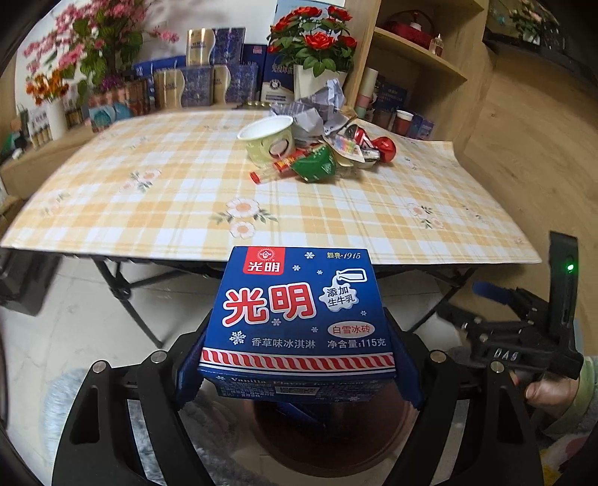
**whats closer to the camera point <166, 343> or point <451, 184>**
Point <451, 184>.

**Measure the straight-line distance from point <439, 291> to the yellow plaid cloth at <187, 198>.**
102.8 cm.

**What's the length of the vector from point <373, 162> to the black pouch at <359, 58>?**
There isn't a black pouch in this view.

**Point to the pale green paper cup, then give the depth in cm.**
<269, 140>, 28.8 cm

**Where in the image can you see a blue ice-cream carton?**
<295, 318>

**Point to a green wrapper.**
<314, 166>

